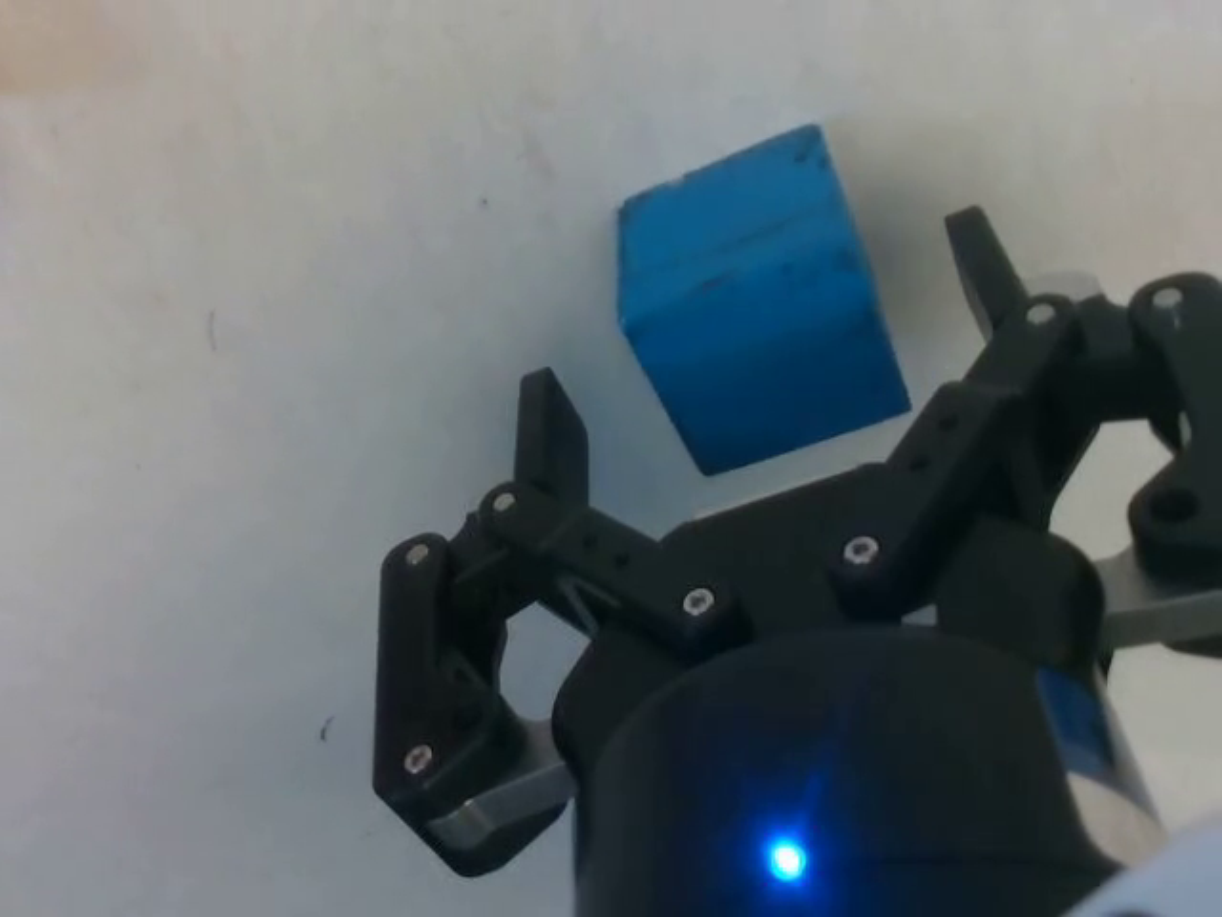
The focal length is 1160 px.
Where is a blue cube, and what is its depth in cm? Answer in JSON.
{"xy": [753, 323], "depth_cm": 23.7}
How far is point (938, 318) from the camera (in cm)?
29.8
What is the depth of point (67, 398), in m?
0.31
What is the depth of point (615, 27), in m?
0.25
